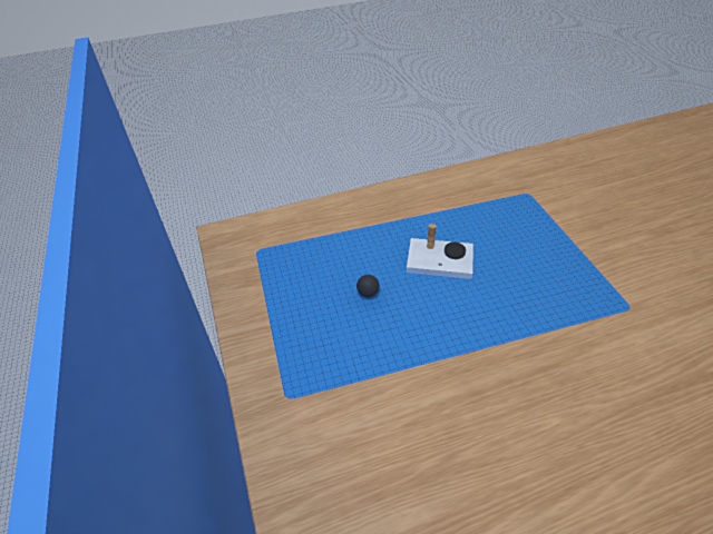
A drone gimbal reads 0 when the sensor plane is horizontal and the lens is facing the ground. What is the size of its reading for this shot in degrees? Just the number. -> 45
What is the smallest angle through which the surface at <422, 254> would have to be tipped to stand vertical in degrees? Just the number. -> 89
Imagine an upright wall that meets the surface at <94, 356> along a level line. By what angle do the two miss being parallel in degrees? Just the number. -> 0
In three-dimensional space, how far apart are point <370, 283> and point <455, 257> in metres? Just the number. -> 0.18
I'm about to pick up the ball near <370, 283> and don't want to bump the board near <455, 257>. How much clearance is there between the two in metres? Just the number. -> 0.07
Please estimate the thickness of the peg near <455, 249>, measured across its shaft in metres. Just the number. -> 0.04
